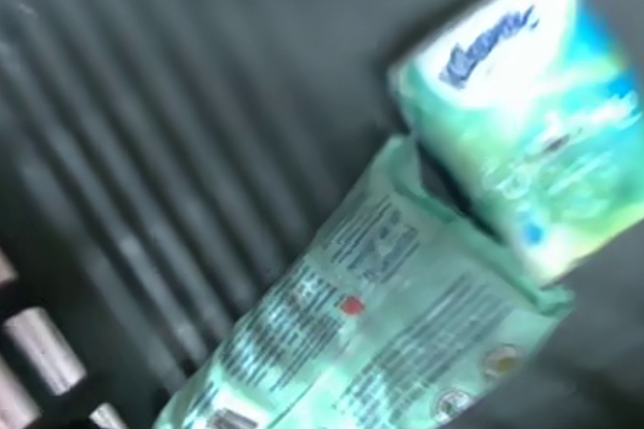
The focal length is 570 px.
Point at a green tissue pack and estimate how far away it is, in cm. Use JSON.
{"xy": [543, 110], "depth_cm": 14.9}
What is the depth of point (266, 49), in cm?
16.8
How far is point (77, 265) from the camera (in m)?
0.18
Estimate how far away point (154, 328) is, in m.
0.19
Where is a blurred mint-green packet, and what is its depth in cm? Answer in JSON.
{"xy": [362, 354], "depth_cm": 16.6}
